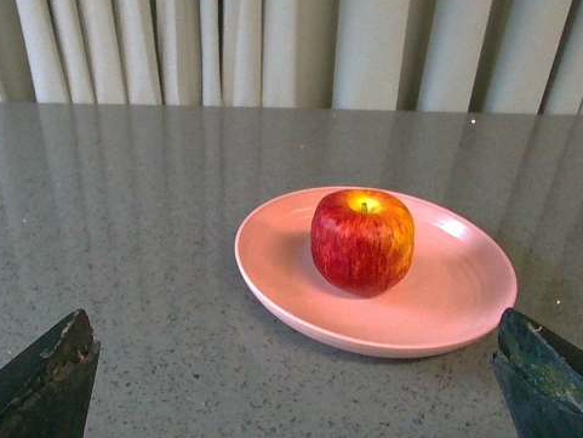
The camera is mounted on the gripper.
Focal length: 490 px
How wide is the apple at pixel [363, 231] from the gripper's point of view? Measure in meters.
Close to 0.067 m.
